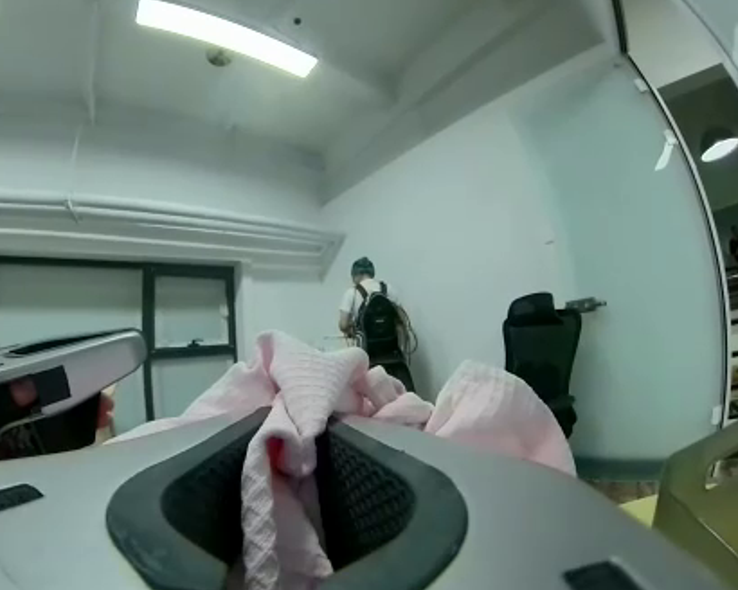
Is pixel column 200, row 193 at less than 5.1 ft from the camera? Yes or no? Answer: No.
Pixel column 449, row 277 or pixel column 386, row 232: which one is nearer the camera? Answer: pixel column 449, row 277
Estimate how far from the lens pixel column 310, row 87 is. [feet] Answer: 7
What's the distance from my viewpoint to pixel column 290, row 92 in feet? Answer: 7
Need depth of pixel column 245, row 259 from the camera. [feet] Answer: 8
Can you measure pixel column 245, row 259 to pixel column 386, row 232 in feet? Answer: 5
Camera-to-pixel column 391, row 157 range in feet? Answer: 8
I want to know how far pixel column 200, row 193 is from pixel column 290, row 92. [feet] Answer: 5
